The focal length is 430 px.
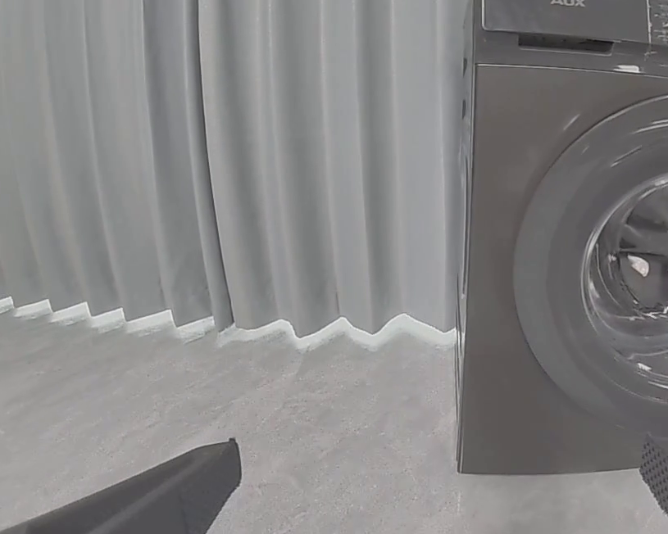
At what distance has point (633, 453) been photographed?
24.45 inches

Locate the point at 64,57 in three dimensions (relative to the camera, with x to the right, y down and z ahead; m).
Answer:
(-0.814, -0.580, 1.087)

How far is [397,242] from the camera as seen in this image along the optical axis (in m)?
1.135

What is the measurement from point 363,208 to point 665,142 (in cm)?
74.3

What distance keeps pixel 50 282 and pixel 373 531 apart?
53.54 inches

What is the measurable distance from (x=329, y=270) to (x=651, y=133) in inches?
36.21

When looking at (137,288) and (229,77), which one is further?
(137,288)

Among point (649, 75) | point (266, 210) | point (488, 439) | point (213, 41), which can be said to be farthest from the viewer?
point (266, 210)

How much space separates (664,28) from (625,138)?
0.151 m

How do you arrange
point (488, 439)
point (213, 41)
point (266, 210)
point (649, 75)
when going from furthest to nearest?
point (266, 210) → point (213, 41) → point (488, 439) → point (649, 75)

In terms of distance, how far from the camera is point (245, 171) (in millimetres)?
1127

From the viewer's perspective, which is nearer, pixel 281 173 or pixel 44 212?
pixel 281 173

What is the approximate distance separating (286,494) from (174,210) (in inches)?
31.43

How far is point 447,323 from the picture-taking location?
115.2cm

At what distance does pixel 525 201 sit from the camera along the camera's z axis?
504mm

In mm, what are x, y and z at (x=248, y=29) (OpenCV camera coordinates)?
(-234, -584, 983)

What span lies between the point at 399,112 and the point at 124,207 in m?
0.842

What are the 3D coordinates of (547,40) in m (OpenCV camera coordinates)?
(0.245, -0.271, 0.418)

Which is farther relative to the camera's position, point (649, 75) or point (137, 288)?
point (137, 288)

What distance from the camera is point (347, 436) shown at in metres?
0.887

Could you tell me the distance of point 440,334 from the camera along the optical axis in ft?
3.849

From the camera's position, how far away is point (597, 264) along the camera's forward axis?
51.7cm

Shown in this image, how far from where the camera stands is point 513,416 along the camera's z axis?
644mm
